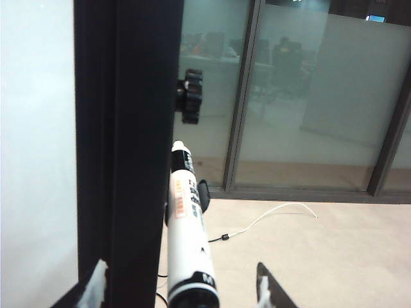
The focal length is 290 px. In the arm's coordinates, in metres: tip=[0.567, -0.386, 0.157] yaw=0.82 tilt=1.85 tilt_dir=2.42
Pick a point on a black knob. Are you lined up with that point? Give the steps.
Black knob: pixel (190, 96)
Where the gripper would land if it went straight down: (181, 266)
Offset right in the picture: about -0.005 m (measured parallel to the ground, though from here the point appears right of the landing spot)
Offset up in the picture: about 0.030 m
Picture right, in the arm's axes = (cos(yaw), sin(yaw)) = (cos(0.82), sin(0.82)) = (0.682, 0.731)
Picture up, in the arm's axes = (-sin(yaw), cos(yaw)) = (-0.731, 0.682)
Move = offset right * picture right + offset up * picture up = -0.005 * (0.682, 0.731) + 0.030 * (-0.731, 0.682) = (-0.025, 0.017) m
Target = tip + move = (0.567, -0.386) + (-0.025, 0.017) = (0.542, -0.369) m
Distance to move = sqrt((-0.025)^2 + 0.017^2) = 0.030 m
Lined up (within 0.02 m)? 0.030 >= 0.02, so no
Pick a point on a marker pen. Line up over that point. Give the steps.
Marker pen: pixel (187, 219)
Where the gripper would land if it went straight down: (181, 266)
Offset right in the picture: about 0.000 m
Offset up in the picture: about 0.019 m
Picture right, in the arm's axes = (cos(yaw), sin(yaw)) = (cos(0.82), sin(0.82)) = (0.682, 0.731)
Picture up, in the arm's axes = (-sin(yaw), cos(yaw)) = (-0.731, 0.682)
Move = offset right * picture right + offset up * picture up = 0.000 * (0.682, 0.731) + 0.019 * (-0.731, 0.682) = (-0.014, 0.013) m
Target = tip + move = (0.567, -0.386) + (-0.014, 0.013) = (0.553, -0.373) m
Distance to move = sqrt((-0.014)^2 + 0.013^2) = 0.019 m
Already lined up (within 0.02 m)? 0.019 < 0.02, so yes
